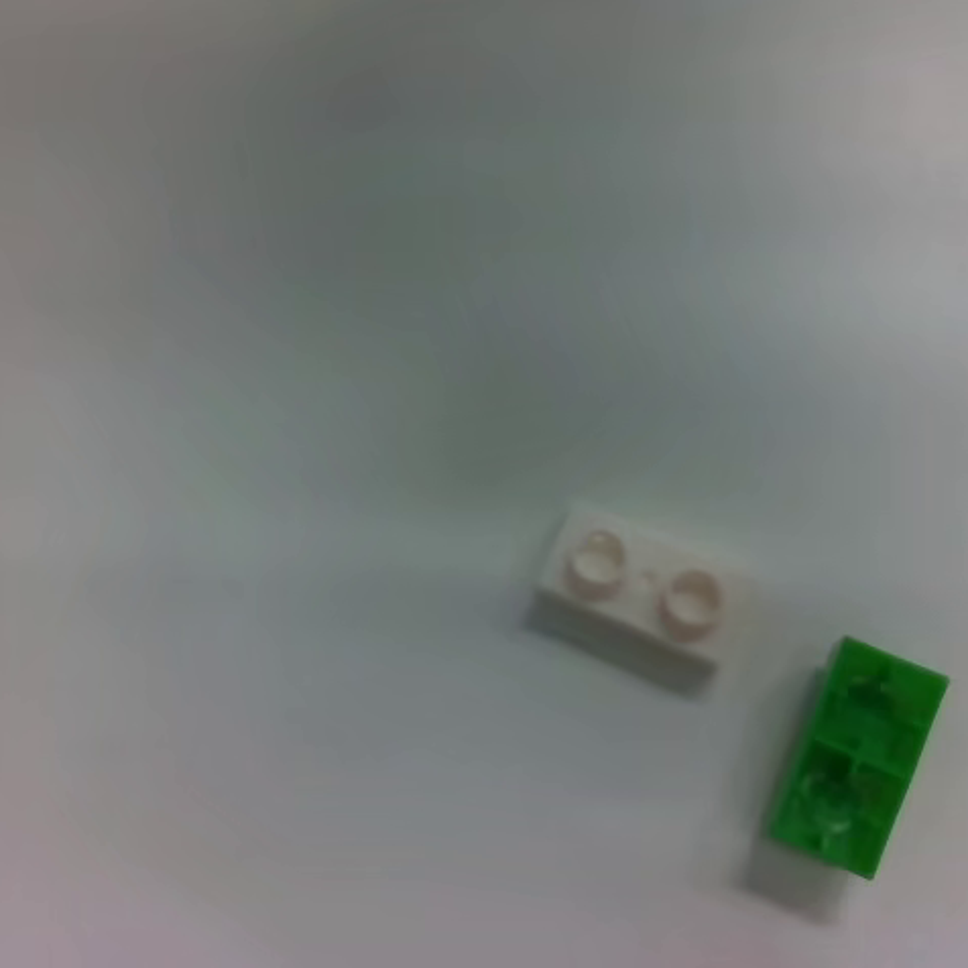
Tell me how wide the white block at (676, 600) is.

About 0.6 inches

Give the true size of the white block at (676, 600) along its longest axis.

About 1.2 inches

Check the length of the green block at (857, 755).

About 1.2 inches

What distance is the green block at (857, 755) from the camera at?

About 7.2 inches

